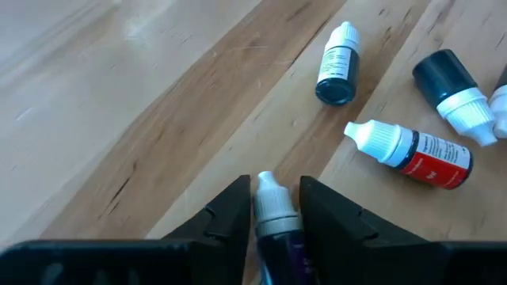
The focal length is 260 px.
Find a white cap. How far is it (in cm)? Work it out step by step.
Position in the image: (344, 38)
Edges: (331, 35), (359, 37)
Apparent size = √((359 − 331)² + (37 − 35)²) = 28 px
Real size ≈ 1.5 cm
Depth = focal length × real size / apparent size = 260 × 1.5 / 28 = 13.9 cm
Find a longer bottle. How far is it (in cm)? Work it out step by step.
Position in the image: (279, 229)
Edges: (257, 236), (301, 224)
Apparent size = √((301 − 257)² + (236 − 224)²) = 46 px
Real size ≈ 1.6 cm
Depth = focal length × real size / apparent size = 260 × 1.6 / 46 = 9.0 cm
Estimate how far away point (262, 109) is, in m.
0.129
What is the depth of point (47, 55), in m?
0.142
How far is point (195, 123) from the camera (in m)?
0.125
